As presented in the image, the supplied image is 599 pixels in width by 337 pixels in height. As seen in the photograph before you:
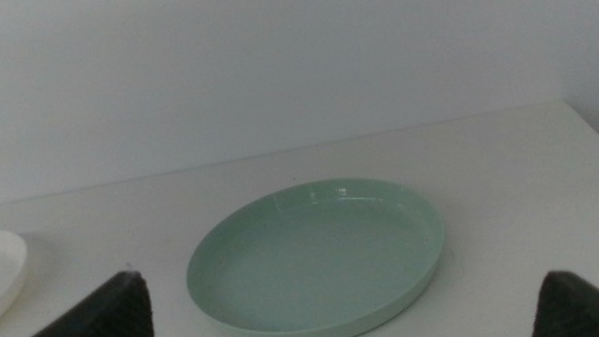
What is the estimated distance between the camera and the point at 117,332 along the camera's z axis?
100mm

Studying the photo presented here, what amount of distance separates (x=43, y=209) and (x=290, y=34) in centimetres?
31.0

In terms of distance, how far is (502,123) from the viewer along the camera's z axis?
2.005 feet

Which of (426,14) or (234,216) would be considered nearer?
(234,216)

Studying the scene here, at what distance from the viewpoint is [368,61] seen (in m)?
0.609

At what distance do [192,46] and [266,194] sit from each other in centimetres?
16.1

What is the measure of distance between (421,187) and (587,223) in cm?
13.6

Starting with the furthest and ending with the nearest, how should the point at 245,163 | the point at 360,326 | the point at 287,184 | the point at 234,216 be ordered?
the point at 245,163, the point at 287,184, the point at 234,216, the point at 360,326

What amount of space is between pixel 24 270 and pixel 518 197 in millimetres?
402

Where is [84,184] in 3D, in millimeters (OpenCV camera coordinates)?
(-229, 17, 673)

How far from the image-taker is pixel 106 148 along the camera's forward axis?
65.3 cm

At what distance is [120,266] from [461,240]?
27.1cm

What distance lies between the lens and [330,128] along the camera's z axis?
641mm

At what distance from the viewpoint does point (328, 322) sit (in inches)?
15.49

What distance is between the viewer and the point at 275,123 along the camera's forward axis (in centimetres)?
63.9

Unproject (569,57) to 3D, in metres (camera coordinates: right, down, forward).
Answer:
(0.259, -0.106, 0.604)

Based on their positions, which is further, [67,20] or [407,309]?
[67,20]

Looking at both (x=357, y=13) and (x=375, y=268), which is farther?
(x=357, y=13)

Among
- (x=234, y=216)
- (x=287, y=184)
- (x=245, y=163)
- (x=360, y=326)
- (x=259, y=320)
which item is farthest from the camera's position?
(x=245, y=163)

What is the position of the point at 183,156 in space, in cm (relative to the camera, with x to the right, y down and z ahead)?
(-12.1, -1.2, 65.7)

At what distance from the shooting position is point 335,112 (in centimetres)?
63.3

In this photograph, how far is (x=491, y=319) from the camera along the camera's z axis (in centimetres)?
37.1

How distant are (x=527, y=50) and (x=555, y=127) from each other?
0.263 ft
